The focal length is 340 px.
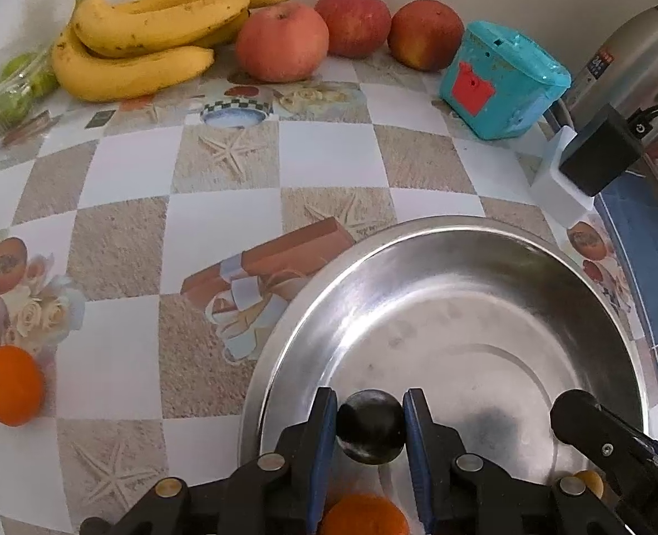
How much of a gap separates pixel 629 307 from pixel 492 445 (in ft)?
0.634

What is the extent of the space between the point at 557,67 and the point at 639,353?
24.8 cm

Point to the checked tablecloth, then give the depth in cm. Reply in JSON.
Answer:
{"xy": [137, 250], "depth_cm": 17.0}

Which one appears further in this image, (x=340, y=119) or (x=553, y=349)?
(x=340, y=119)

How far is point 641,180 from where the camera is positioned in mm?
323

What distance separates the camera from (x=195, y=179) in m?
0.194

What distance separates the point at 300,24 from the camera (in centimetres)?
20.8

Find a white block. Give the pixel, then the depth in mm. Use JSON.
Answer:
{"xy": [570, 194], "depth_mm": 213}

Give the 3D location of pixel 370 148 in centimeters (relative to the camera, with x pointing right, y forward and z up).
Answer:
(2.7, 22.5, 8.3)

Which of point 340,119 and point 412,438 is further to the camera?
point 340,119

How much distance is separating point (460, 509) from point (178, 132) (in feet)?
0.826

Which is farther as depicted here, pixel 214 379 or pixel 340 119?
pixel 340 119

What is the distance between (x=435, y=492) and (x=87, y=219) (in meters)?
0.223

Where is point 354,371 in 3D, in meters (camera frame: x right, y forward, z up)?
(0.012, 0.156, -0.049)

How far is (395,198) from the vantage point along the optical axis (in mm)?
209

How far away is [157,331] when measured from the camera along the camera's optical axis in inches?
6.04

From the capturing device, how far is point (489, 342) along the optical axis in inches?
6.88

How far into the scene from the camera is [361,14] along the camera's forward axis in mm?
243

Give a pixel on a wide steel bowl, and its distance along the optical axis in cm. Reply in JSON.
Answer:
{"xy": [471, 272], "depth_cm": 18.0}

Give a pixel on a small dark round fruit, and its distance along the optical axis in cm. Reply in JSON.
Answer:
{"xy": [369, 426], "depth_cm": 10.5}

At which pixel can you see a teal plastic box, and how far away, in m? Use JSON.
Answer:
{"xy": [499, 80], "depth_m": 0.209}

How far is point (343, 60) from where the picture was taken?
283 millimetres
